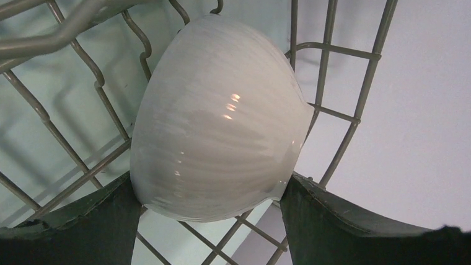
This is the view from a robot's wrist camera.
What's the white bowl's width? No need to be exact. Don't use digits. seven centimetres
